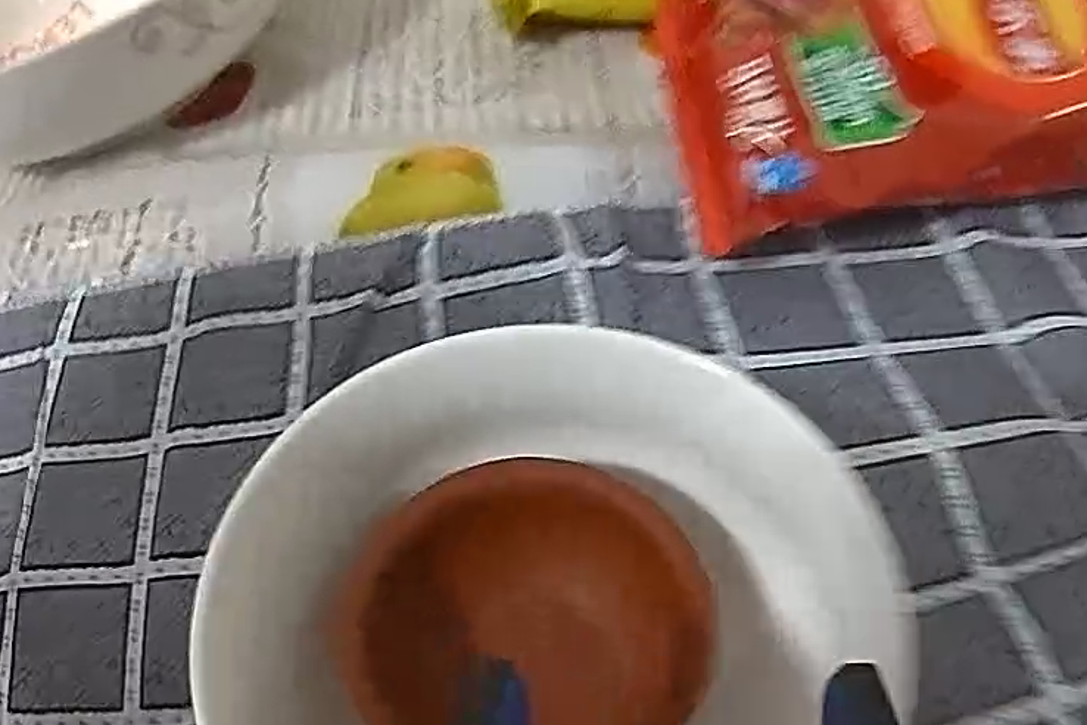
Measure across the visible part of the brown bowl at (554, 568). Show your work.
True size ≈ 7.2 cm
Edge pixels: (351, 563), (705, 682)
Size in pixels = sqrt((705 - 351)^2 + (682 - 563)^2) = 373 px
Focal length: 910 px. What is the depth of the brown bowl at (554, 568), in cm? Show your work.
Depth = focal length * true size / size in pixels = 910 * 7.2 / 373 = 17.6 cm
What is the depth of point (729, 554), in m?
0.177
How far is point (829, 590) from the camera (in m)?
0.160
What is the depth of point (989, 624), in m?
0.200
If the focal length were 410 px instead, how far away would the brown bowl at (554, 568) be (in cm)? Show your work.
Depth = focal length * true size / size in pixels = 410 * 7.2 / 373 = 7.9 cm
